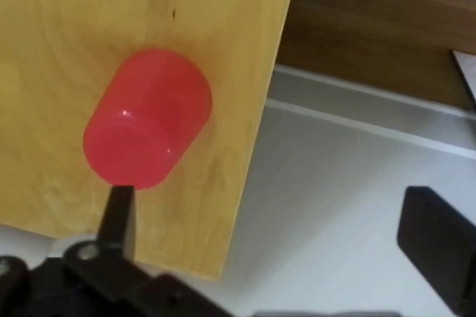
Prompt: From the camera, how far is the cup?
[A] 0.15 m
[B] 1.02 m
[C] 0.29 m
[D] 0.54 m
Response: [C]

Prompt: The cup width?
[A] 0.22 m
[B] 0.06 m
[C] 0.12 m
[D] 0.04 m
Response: [B]

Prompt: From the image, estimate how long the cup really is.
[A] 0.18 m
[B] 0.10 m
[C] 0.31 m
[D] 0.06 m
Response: [B]

